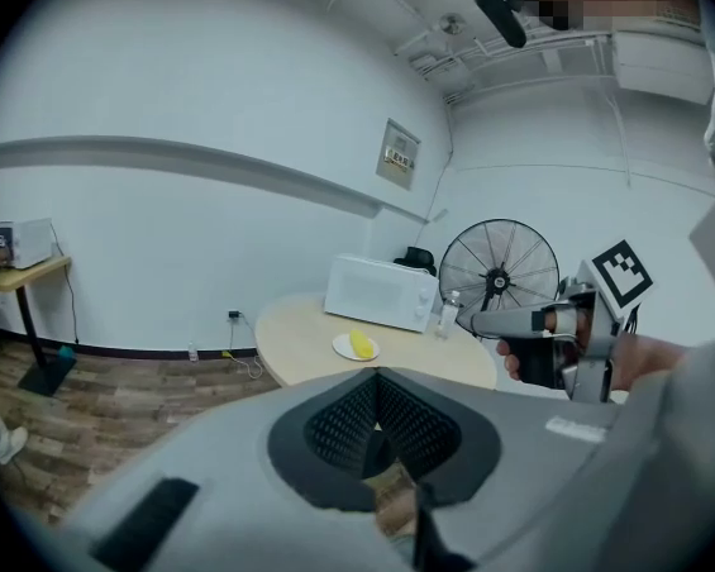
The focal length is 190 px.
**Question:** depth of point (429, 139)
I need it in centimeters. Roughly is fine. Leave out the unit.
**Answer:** 162

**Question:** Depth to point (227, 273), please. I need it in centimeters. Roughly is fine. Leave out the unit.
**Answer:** 122

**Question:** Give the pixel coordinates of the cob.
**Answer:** (360, 343)

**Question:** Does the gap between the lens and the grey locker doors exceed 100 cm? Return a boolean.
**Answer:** Not visible.

